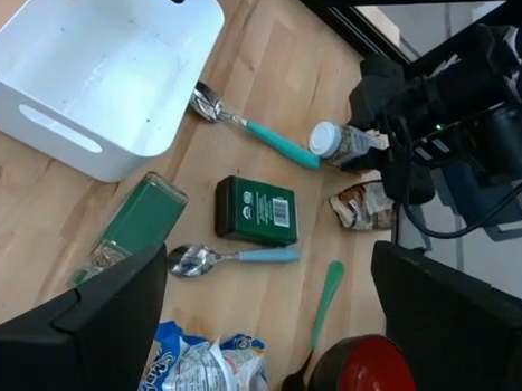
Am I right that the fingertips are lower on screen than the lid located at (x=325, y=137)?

yes

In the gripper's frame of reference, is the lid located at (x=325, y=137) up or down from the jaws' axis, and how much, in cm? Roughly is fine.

3cm down

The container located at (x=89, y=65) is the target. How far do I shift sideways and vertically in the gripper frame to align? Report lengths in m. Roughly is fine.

0.15m left, 0.05m up

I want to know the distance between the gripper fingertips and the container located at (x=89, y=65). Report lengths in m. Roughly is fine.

about 0.31m

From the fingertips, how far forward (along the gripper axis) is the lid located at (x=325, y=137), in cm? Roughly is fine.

about 34cm

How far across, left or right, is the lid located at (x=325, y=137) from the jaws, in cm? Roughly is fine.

9cm right

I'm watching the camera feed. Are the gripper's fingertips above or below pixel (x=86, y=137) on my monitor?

below

